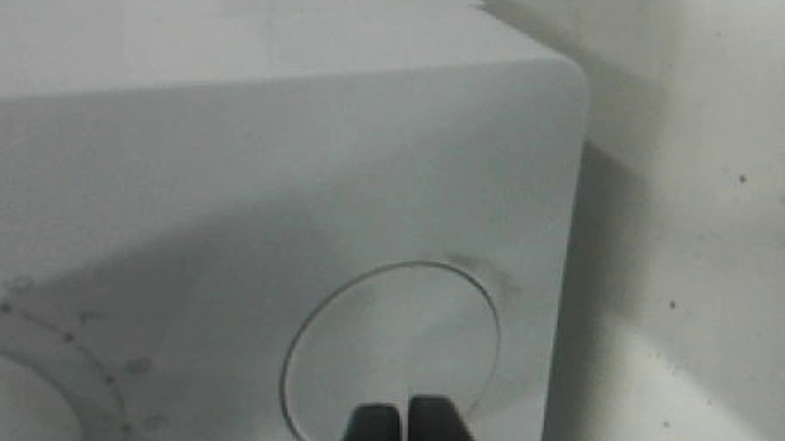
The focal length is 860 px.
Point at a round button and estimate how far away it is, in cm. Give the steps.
Position in the image: (407, 331)
Opposite edges: (283, 386), (495, 314)
Span in the image = √((495 - 283)² + (386 - 314)²) = 224 px
Physical span ≈ 3.3 cm
Distance = focal length × physical span / span in the image = 860 × 3.3 / 224 = 12.7 cm
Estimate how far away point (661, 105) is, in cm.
13.6
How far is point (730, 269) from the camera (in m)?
0.13
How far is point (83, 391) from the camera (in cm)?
10.9
